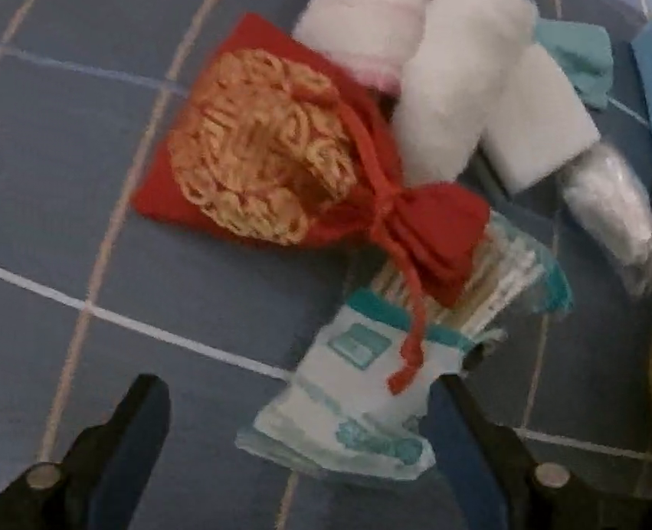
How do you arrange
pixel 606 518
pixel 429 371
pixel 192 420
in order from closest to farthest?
pixel 606 518, pixel 429 371, pixel 192 420

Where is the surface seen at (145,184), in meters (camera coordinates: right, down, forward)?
(-0.063, -0.028, 0.153)

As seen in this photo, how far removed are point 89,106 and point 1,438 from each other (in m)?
0.14

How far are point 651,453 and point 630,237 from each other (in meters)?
0.12

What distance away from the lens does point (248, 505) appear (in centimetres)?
15.1

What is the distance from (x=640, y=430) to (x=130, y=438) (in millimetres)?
231

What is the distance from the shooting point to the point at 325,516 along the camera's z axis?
15.6 centimetres

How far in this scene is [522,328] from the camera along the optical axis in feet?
0.60

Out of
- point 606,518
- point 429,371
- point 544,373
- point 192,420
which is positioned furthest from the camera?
point 544,373

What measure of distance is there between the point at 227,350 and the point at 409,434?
0.07 m

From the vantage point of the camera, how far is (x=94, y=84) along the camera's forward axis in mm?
165

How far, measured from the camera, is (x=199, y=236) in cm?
16.4

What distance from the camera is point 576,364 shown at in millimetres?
186

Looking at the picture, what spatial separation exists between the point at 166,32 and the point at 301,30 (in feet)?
0.21

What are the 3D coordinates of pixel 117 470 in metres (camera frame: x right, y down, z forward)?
(-0.040, 0.040, 0.078)

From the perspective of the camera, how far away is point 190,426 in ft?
0.50

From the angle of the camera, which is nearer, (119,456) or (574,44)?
(119,456)

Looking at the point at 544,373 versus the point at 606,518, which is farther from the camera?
the point at 544,373

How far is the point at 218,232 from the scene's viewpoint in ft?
0.51

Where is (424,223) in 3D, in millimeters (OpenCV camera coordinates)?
(27, -11, 126)

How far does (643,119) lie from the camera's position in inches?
8.76

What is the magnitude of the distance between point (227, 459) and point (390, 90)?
0.458 feet

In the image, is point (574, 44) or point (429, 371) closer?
point (429, 371)
